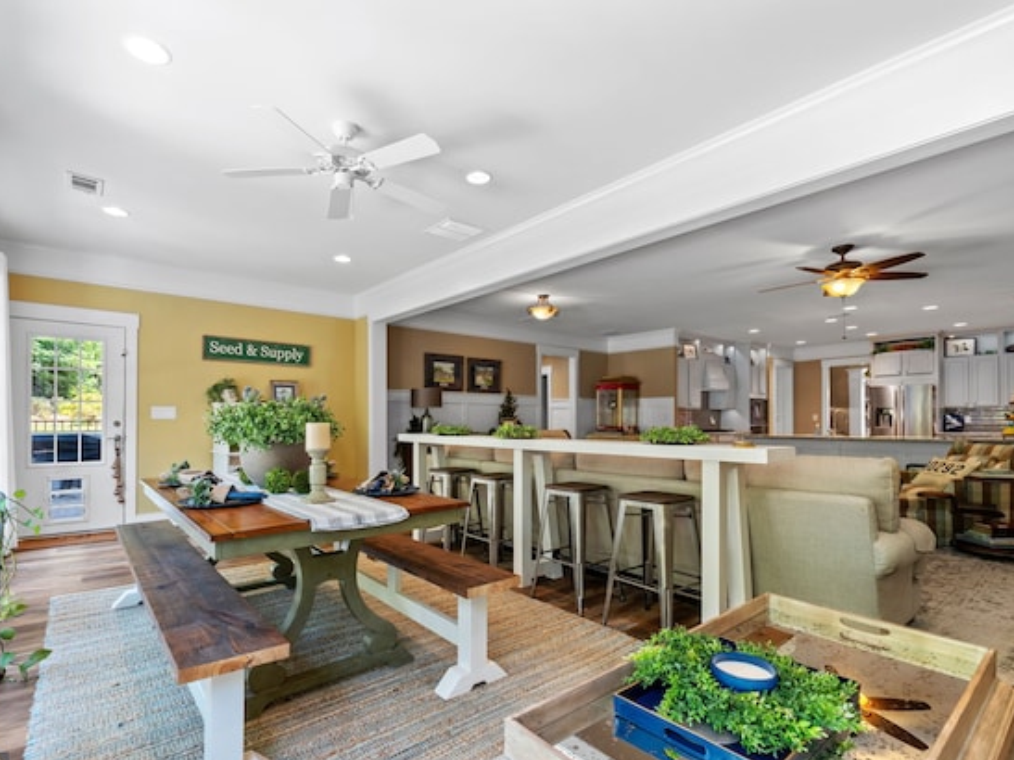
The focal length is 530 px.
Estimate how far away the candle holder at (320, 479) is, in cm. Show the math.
Edge pixels: (317, 449), (319, 503)
Real size ≈ 23.8 cm
Size in the image = sqrt((319 - 317)^2 + (503 - 449)^2) = 54 px
Distance = focal length * real size / size in the image = 530 * 23.8 / 54 = 233.6 cm
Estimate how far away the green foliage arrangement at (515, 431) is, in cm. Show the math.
Edge pixels: (493, 430), (537, 433)
Real size ≈ 32.6 cm
Size in the image = sqrt((537 - 493)^2 + (433 - 430)^2) = 44 px
Distance = focal length * real size / size in the image = 530 * 32.6 / 44 = 392.7 cm
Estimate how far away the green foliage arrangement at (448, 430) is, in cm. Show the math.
Edge pixels: (430, 428), (472, 432)
Real size ≈ 36.7 cm
Size in the image = sqrt((472 - 430)^2 + (432 - 428)^2) = 42 px
Distance = focal length * real size / size in the image = 530 * 36.7 / 42 = 463.1 cm
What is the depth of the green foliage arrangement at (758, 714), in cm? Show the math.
Edge pixels: (642, 644), (855, 731)
Real size ≈ 36.6 cm
Size in the image = sqrt((855 - 642)^2 + (731 - 644)^2) = 230 px
Distance = focal length * real size / size in the image = 530 * 36.6 / 230 = 84.3 cm
